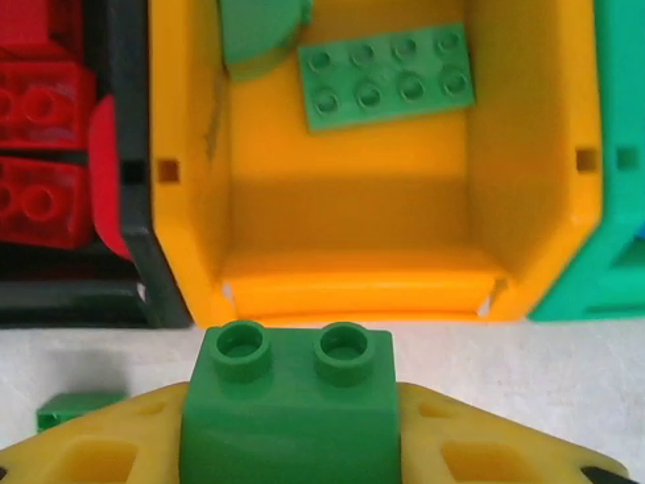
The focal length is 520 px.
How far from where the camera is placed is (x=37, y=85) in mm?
187

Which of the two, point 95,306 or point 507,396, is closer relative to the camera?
point 95,306

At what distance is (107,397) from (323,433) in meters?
0.175

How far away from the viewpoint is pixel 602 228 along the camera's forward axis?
149 mm

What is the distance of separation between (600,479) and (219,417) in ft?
0.158

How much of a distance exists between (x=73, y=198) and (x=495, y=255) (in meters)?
0.159

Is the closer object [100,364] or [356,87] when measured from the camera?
[356,87]

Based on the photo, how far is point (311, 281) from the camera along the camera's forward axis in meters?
0.176

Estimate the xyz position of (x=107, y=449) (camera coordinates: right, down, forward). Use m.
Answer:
(-0.029, 0.028, 0.070)

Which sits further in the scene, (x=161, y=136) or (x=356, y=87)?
(x=356, y=87)

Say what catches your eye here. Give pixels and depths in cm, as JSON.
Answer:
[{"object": "black bin", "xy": [127, 98], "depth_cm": 13.5}, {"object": "two-stud green brick", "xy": [293, 408], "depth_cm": 7.4}, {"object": "green bin", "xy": [619, 164], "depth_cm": 14.4}, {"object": "orange bin", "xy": [362, 282], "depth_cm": 17.7}]

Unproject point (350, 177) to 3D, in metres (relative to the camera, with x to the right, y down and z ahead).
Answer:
(0.011, -0.027, 0.216)

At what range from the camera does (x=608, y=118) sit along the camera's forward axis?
14.2cm

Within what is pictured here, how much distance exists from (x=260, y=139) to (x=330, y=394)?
0.152 meters

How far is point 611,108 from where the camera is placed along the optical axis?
14.1cm

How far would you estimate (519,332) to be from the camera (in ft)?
0.752

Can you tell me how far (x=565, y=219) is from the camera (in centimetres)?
14.7

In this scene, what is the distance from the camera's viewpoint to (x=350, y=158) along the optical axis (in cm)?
21.5
